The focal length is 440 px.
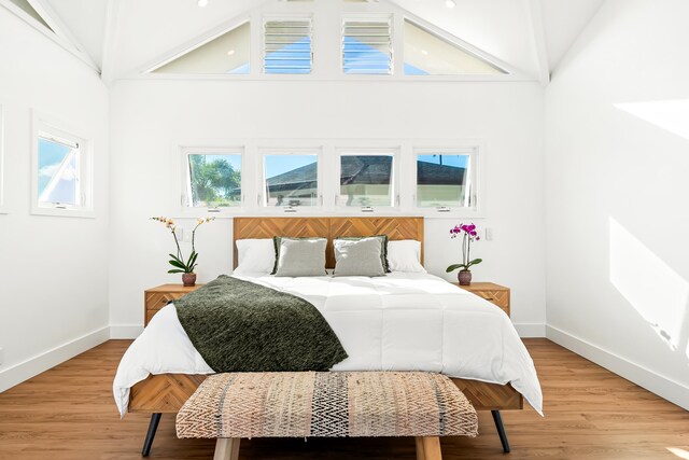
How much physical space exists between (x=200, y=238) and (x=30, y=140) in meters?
1.69

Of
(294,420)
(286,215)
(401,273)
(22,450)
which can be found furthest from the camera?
(286,215)

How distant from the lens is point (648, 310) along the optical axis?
311 cm

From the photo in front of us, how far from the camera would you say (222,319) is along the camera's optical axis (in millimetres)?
2256

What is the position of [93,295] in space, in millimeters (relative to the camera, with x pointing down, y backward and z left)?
(631, -4254, 2413)

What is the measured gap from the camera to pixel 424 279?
3359 millimetres

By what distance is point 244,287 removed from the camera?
9.54ft

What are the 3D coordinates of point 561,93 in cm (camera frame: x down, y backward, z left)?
(-134, -434, -212)

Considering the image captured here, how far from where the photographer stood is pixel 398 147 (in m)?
4.66

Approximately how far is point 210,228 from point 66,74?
184 cm

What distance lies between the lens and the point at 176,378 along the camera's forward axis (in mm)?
2182

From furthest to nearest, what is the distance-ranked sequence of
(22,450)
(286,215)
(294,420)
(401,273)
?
(286,215)
(401,273)
(22,450)
(294,420)

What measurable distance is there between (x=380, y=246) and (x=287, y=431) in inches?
92.6

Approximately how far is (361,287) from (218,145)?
102 inches

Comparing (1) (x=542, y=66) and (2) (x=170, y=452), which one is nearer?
(2) (x=170, y=452)

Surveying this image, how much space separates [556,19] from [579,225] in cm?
187

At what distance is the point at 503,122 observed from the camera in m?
4.67

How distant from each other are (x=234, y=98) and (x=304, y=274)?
212 centimetres

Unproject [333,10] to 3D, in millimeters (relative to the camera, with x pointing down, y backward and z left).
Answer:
(-2304, -4648, 119)

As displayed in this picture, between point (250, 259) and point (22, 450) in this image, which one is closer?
point (22, 450)

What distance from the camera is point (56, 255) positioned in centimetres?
371

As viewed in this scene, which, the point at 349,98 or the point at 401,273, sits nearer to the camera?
the point at 401,273

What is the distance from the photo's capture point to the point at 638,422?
8.27 ft
